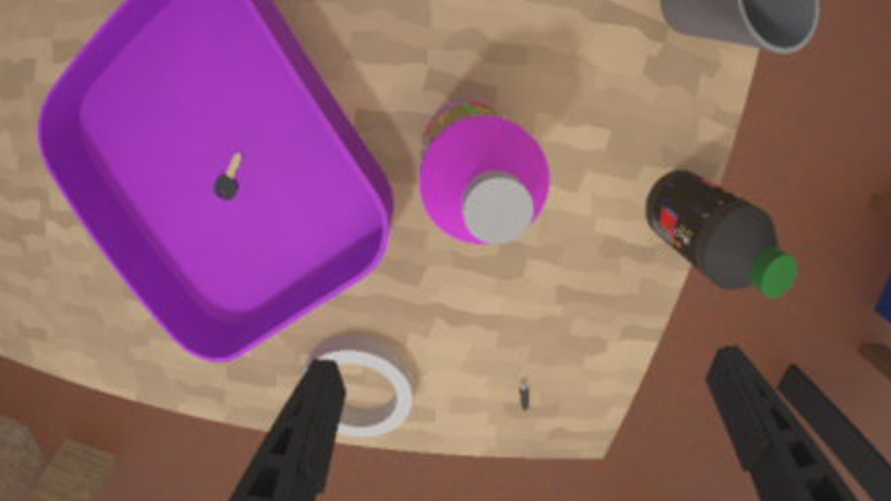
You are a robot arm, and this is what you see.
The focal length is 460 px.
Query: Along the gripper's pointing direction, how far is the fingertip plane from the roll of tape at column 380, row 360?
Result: ~7.7 in
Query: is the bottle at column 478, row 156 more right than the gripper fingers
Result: Nope
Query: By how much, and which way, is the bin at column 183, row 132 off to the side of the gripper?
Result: Left 9.4 in
